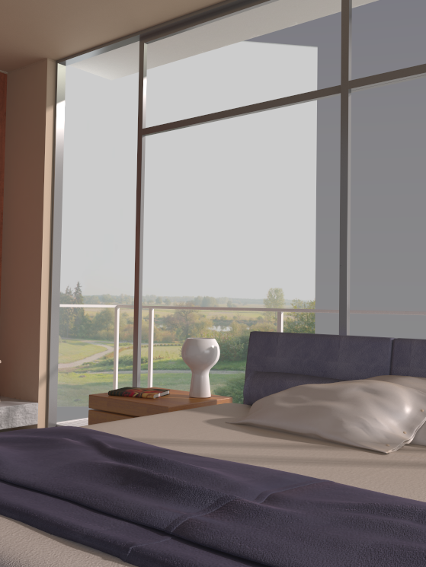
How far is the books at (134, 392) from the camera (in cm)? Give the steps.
Endpoints: (108, 391), (169, 394)
Actual size ≈ 35.5 cm
Size in the image = √((169 - 108)² + (394 - 391)²) = 61 px
Focal length ≈ 680 px
Depth = focal length · actual size / size in the image = 680 · 35.5 / 61 = 395.7 cm
